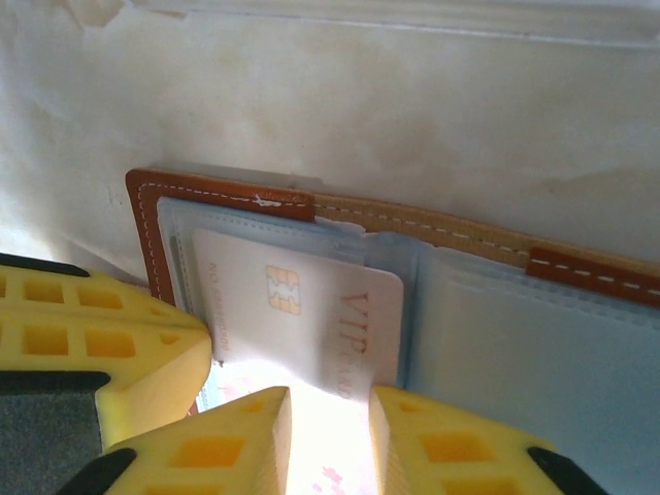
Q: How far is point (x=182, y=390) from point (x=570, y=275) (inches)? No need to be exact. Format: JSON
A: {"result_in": 3}
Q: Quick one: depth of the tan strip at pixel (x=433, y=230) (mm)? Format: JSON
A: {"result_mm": 78}
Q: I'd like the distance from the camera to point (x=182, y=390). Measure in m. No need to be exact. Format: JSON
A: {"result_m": 0.10}
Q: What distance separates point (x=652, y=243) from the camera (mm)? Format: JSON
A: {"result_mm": 64}
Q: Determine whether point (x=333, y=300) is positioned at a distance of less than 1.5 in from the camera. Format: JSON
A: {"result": false}
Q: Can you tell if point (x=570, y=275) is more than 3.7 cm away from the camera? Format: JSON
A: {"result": true}
